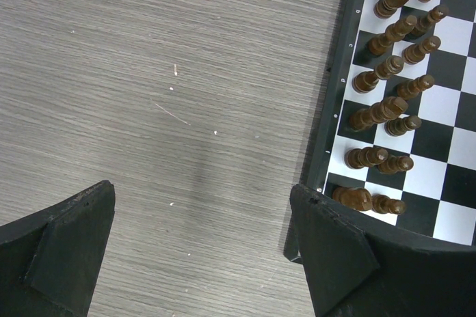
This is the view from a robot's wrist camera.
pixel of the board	(x=457, y=78)
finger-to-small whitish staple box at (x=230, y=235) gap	No small whitish staple box in view.
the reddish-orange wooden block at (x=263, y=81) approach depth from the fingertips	No reddish-orange wooden block in this image.
